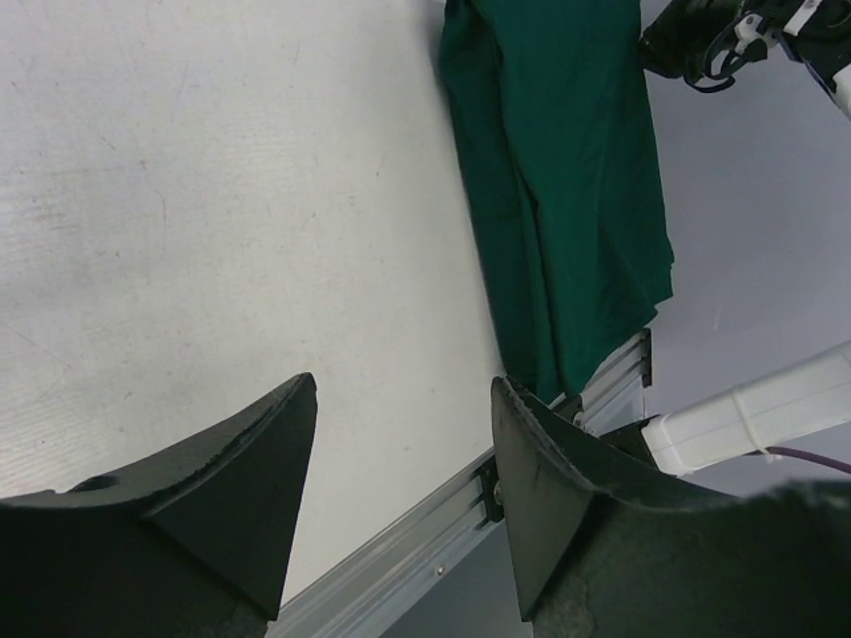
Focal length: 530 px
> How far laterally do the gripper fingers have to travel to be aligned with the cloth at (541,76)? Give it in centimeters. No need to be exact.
right by 10 centimeters
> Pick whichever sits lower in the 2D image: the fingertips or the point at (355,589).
the point at (355,589)
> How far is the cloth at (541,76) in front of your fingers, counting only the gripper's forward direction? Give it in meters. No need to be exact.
0.35 meters
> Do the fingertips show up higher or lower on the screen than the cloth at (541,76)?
lower
